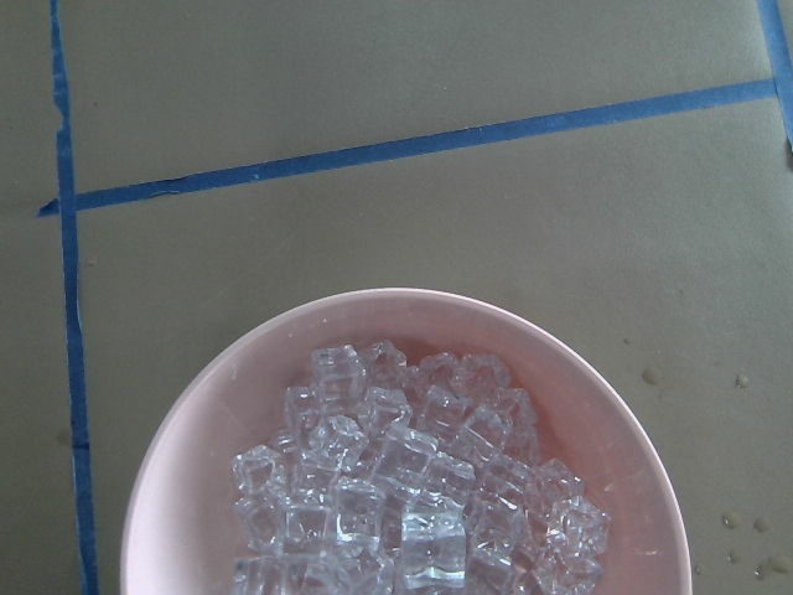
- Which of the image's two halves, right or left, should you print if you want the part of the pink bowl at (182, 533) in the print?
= left
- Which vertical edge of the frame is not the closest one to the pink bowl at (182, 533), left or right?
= right
